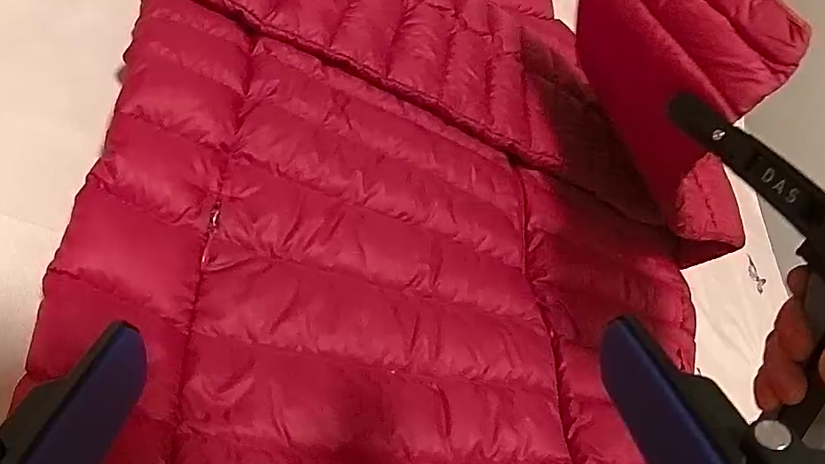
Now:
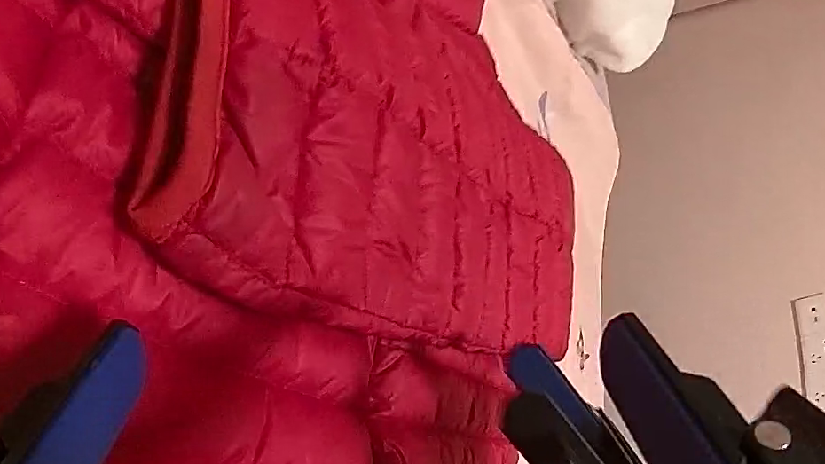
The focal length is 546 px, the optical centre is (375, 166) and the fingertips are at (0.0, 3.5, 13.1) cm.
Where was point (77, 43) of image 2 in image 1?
[266, 59]
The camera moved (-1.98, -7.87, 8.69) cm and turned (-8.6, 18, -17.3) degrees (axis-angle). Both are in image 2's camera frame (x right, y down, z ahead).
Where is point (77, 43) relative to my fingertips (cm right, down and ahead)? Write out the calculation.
In image 1: (266, 59)
Lens distortion: significant, but it mostly cancels in the depth
With the camera's turn undone = (266, 59) rotated by (8.6, -18, 17.3) degrees = (120, -108)
Disparity in y = -108 − 43 = -151 px
Pixels from centre = -108 − 166 = -274 px
Depth = (focal length × move down − pixels from centre × move ahead) ÷ disparity = (546 × (-7.87) − (-274) × 8.69) ÷ (-151) = (-4297.02 − (-2381.06)) ÷ (-151) = -1915.96 ÷ (-151) = 12.7 cm
Right of the camera ≈ -7.9 cm
Down from the camera ≈ -3.2 cm
From the fingertips = (right, down, depth) − fingertips = (-7.9, -3.2, 12.7) − (0.0, 3.5, 13.1) = (-7.9, -6.7, -0.4) cm
Between the fingers? no
